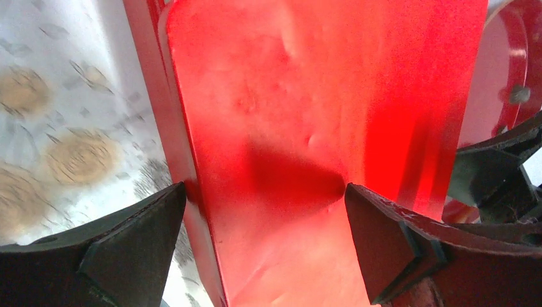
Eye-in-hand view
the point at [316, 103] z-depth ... 4.9 inches
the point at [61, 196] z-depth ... 5.6 inches
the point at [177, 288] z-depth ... 7.7 inches
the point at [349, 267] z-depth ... 6.9 inches
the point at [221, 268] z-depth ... 5.0 inches
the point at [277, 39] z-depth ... 4.2 inches
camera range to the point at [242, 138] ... 4.4 inches
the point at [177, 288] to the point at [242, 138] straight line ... 5.7 inches
